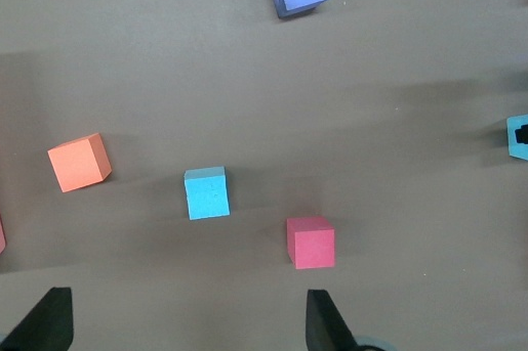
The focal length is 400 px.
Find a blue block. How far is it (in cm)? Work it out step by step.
Pixel: (205, 184)
Opposite edges: (187, 195), (225, 190)
Size in the image = sqrt((225 - 187)^2 + (195 - 190)^2) = 38 px
Real size: about 5.5 cm
Depth = focal length * real size / size in the image = 400 * 5.5 / 38 = 57.9 cm
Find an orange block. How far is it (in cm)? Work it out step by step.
Pixel: (80, 162)
Opposite edges: (54, 172), (106, 154)
Size in the image = sqrt((106 - 54)^2 + (172 - 154)^2) = 55 px
Real size: about 7.7 cm
Depth = focal length * real size / size in the image = 400 * 7.7 / 55 = 56.0 cm
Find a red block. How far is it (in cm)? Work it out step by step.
Pixel: (310, 235)
Opposite edges: (309, 217), (313, 267)
Size in the image = sqrt((313 - 309)^2 + (267 - 217)^2) = 50 px
Real size: about 7.5 cm
Depth = focal length * real size / size in the image = 400 * 7.5 / 50 = 60.0 cm
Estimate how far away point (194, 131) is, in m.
0.605
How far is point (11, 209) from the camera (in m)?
0.616
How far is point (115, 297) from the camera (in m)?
0.649
